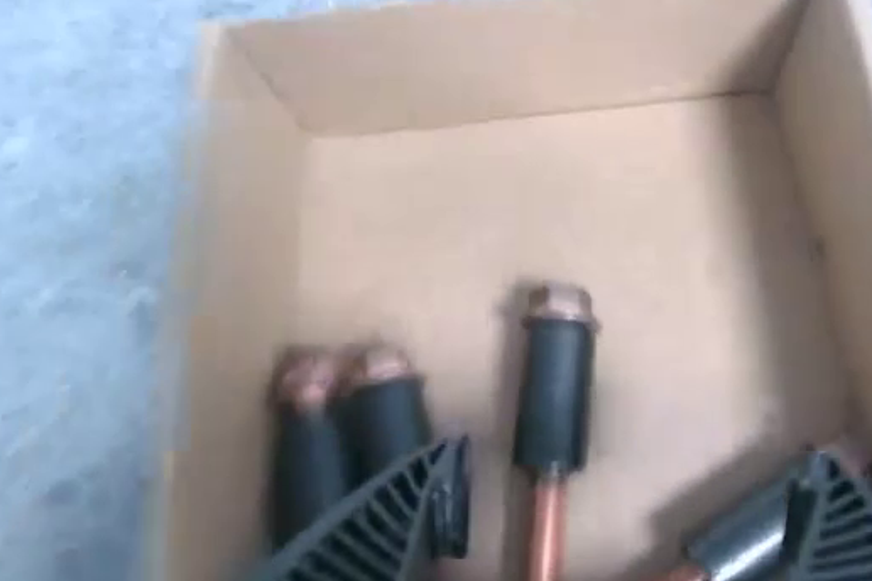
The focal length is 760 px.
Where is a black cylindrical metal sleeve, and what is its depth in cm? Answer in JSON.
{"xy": [558, 367], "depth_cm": 18.6}
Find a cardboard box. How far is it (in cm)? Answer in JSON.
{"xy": [678, 146], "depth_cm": 22.4}
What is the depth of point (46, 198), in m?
0.240
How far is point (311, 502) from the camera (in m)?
0.177
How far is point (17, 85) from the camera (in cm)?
25.8
